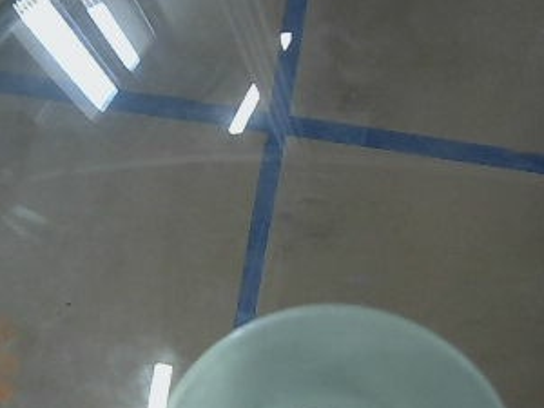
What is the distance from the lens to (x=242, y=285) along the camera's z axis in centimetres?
40.1

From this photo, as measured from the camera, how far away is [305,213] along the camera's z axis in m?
0.422

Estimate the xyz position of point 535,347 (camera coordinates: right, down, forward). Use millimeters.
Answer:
(143, 77, 449)

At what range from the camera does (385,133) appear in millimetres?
405

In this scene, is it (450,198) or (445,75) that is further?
(450,198)

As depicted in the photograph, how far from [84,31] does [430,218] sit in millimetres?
259

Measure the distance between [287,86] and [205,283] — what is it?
0.316ft

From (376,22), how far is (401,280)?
14.7cm

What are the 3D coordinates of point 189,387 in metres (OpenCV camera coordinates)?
(-0.015, 0.034, 0.154)

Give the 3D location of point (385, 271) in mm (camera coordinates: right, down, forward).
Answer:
(59, 35, 434)

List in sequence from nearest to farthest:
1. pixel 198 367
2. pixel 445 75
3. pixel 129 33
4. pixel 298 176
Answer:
pixel 198 367
pixel 129 33
pixel 445 75
pixel 298 176

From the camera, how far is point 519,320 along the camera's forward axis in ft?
1.458

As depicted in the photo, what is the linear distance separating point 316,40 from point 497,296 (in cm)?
18.2

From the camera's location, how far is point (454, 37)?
14.27 inches

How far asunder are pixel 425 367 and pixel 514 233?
0.980 feet

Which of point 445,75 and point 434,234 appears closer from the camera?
point 445,75

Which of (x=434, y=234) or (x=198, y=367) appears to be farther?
(x=434, y=234)

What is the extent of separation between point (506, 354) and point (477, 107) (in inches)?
5.45

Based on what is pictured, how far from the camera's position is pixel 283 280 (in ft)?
1.406

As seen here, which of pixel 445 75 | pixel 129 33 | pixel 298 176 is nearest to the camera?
pixel 129 33

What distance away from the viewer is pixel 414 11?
0.344m

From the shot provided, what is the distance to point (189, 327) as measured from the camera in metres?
0.365

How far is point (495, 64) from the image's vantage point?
1.254ft
